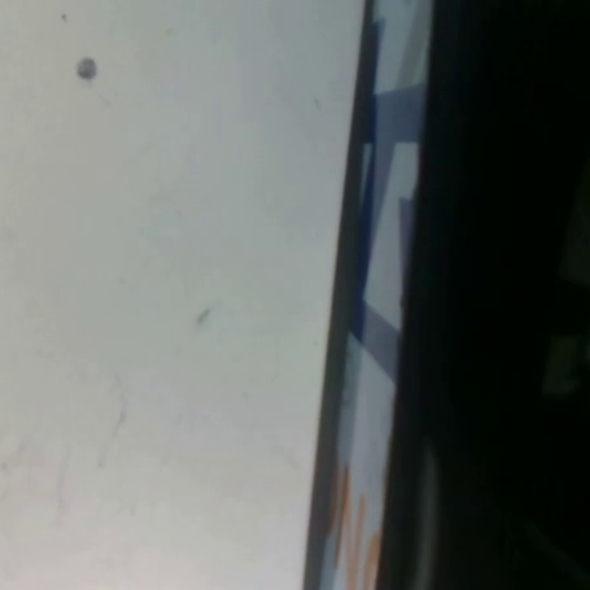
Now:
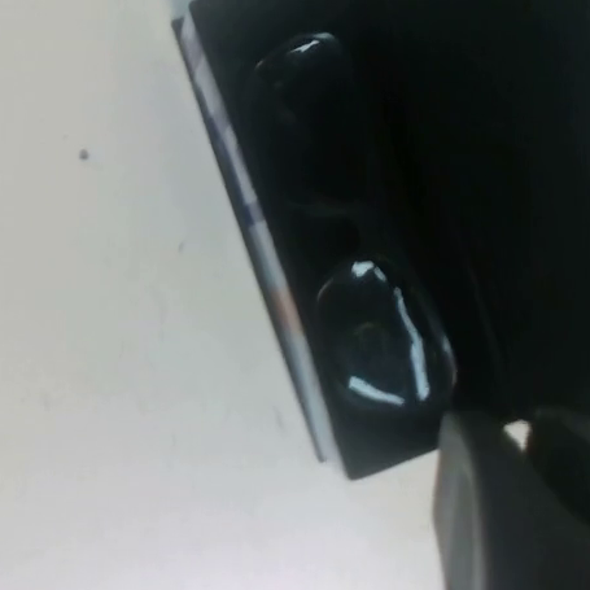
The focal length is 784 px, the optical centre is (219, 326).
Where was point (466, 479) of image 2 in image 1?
on the gripper
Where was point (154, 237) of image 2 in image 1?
[151, 252]
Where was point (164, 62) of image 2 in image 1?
out of view
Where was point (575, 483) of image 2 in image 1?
on the gripper
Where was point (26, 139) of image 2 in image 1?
out of view
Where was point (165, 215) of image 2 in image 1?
[186, 219]
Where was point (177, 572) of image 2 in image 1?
out of view
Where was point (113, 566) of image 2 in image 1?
out of view
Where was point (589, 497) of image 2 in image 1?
on the gripper
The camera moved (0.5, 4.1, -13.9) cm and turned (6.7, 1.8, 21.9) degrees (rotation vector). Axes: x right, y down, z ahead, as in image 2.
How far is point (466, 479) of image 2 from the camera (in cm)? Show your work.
Match in image 1: it moves with the camera, so can't triangulate
Depth ≈ 10.4 cm
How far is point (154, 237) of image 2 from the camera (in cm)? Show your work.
Match in image 1: (151, 252)
Lens distortion: small
Corrected for the turn = (151, 252) rotated by (-6.7, -1.8, -21.9) degrees = (121, 377)
Disparity in y = 377 - 237 = 140 px
Pixels from centre = 377 - 326 = 51 px
Depth = (focal length · move down - pixels from centre · move ahead) / disparity = (784 · 4.1 - 51 · (-13.9)) / 140 = (3214.4 - (-708.9)) / 140 = 3923.3 / 140 = 28.0 cm
